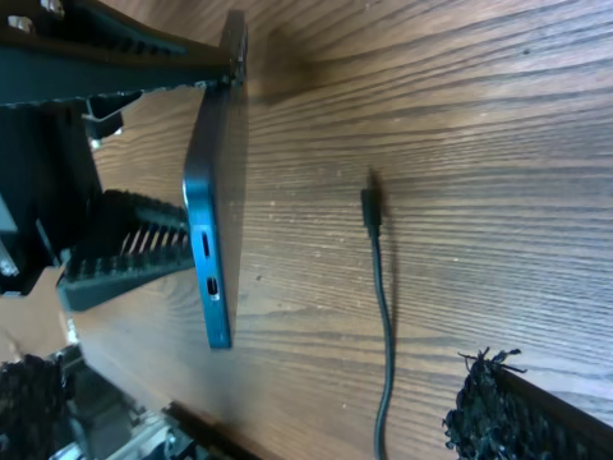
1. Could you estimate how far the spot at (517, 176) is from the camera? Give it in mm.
~187 millimeters
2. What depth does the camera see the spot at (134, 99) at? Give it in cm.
~22.3 centimeters
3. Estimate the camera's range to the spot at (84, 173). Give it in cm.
~18.5 centimeters
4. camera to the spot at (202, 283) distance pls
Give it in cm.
~12.2 centimeters
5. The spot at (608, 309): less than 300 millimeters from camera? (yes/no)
yes
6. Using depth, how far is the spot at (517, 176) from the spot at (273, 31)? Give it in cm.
~15.4 centimeters
